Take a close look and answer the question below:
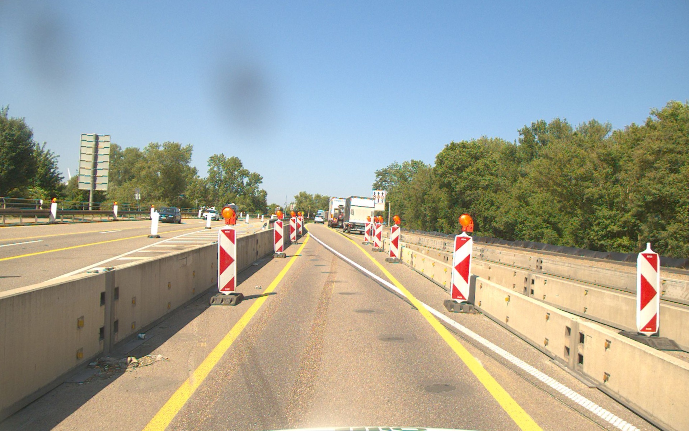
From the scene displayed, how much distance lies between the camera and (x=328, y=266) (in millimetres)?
16398

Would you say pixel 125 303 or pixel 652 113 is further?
pixel 652 113

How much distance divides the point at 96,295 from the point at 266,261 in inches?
492

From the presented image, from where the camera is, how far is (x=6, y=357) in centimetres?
408

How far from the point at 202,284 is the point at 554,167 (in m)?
32.7

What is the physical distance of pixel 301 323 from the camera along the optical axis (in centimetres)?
797

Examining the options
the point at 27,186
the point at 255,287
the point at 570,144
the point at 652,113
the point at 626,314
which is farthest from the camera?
the point at 27,186

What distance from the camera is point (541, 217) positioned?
47100mm

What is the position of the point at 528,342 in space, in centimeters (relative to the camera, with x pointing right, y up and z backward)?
(222, -155, -721)

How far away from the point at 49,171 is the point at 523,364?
5462 centimetres

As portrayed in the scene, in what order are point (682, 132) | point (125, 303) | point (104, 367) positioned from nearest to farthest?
point (104, 367) → point (125, 303) → point (682, 132)

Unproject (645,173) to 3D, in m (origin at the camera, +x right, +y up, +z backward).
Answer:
(16.03, 2.00, -31.47)

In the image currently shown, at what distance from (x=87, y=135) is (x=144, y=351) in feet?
184

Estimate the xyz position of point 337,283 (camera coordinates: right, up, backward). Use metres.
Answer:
(-0.28, -1.46, -12.37)

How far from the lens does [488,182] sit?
6417cm

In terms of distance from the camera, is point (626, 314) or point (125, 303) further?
point (626, 314)

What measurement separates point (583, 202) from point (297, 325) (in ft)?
114

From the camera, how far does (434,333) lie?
748cm

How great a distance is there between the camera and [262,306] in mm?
9411

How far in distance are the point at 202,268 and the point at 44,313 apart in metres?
5.64

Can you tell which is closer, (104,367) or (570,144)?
(104,367)

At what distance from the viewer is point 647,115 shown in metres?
34.2

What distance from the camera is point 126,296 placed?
6.52m
